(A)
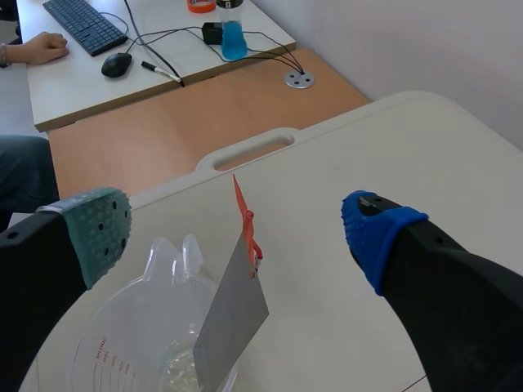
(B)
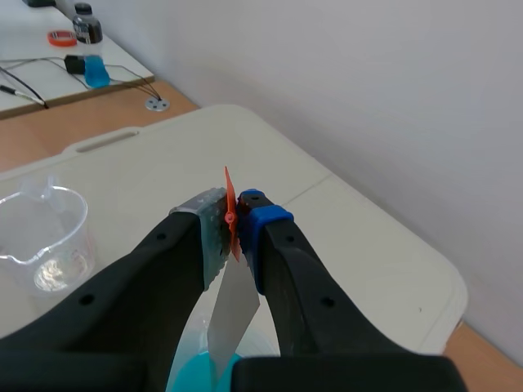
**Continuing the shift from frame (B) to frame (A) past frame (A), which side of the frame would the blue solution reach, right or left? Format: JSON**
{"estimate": "right"}

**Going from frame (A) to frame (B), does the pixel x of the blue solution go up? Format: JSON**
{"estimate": "no"}

